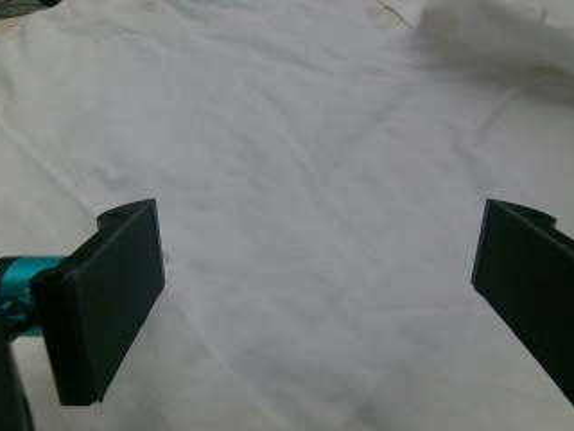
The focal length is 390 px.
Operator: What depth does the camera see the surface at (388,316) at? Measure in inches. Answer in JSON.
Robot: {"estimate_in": 6.1}
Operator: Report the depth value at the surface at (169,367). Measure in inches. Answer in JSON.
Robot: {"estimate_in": 5.3}
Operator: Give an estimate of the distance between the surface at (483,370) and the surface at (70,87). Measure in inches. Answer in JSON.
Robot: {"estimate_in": 10.7}
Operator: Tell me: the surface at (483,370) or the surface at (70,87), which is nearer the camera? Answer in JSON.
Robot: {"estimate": "surface at (483,370)"}
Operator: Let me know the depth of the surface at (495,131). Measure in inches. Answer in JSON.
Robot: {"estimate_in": 9.8}
